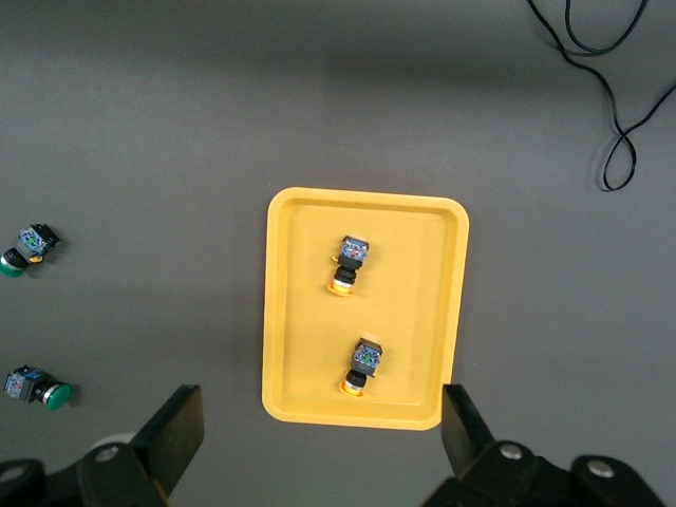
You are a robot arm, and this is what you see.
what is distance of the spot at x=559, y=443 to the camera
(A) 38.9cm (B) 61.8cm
B
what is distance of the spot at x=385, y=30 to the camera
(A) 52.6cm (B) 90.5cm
A
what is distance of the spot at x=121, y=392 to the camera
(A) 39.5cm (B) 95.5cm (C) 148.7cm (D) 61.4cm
D
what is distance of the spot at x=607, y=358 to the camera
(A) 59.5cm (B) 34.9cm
A
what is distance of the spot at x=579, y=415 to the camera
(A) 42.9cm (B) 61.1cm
B
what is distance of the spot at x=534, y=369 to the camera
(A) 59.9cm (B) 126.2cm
A
